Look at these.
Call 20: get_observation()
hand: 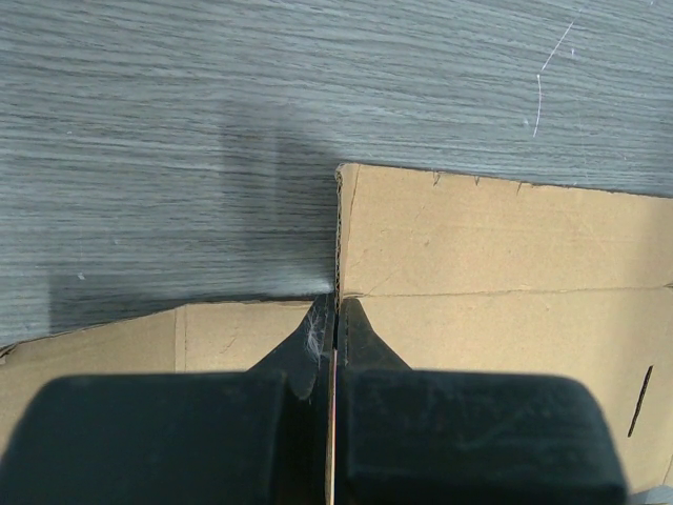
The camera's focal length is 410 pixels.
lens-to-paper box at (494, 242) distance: 21.2 centimeters
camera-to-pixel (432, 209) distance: 19.3 centimeters
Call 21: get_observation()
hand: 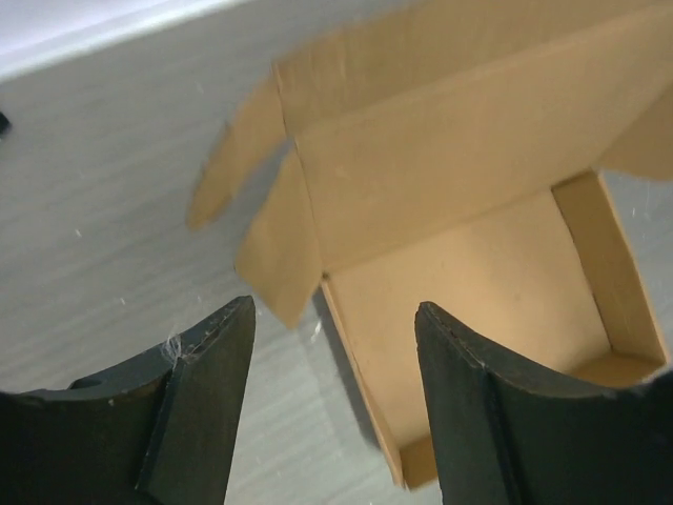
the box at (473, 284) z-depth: 41.9 centimeters
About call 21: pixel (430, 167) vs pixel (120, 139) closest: Pixel (430, 167)
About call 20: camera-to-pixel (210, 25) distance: 14.2 centimeters
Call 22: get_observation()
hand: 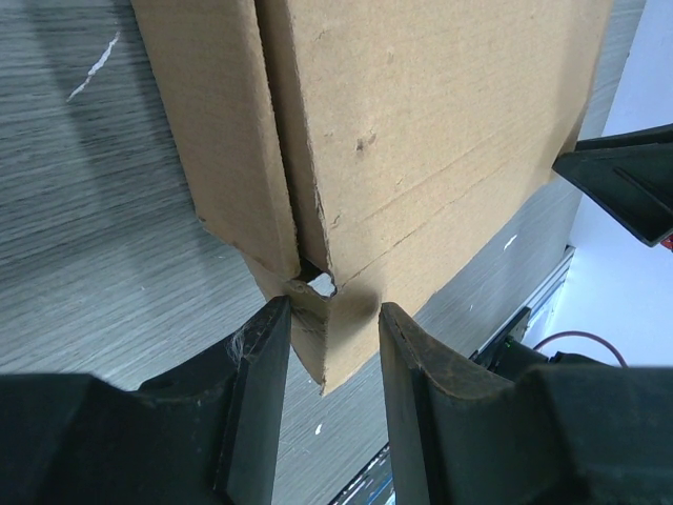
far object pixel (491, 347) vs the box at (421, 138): Pixel (491, 347)
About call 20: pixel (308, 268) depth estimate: 17.9 centimeters
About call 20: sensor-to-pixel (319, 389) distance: 6.9 centimeters
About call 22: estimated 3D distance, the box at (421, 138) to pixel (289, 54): 6.3 centimeters
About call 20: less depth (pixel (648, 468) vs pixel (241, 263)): Pixel (241, 263)
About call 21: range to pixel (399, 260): 41.0 centimeters
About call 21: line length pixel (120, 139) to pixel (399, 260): 28.6 centimeters
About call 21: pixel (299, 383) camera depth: 38.4 centimeters
